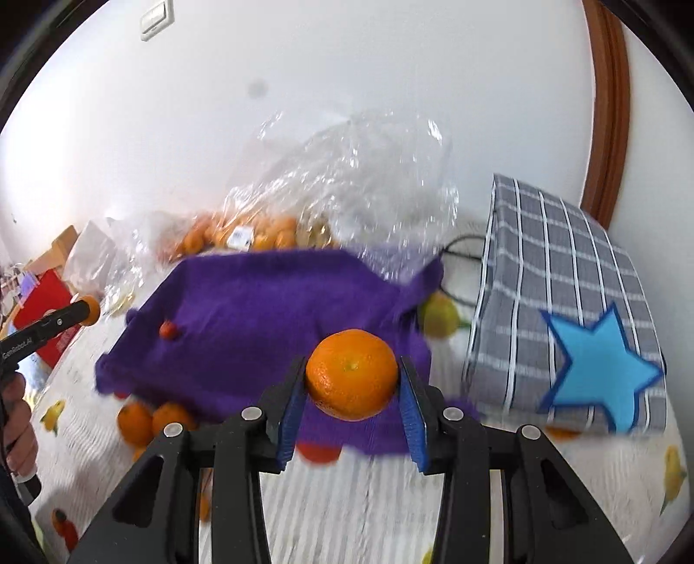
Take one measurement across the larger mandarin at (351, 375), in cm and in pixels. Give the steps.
Real size ~ 3.8 cm
Edge pixels: (337, 332), (366, 419)
Apparent size = sqrt((366 - 337)**2 + (419 - 332)**2) = 92 px
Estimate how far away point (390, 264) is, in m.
0.277
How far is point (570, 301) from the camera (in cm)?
21.3
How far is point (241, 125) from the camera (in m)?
0.373
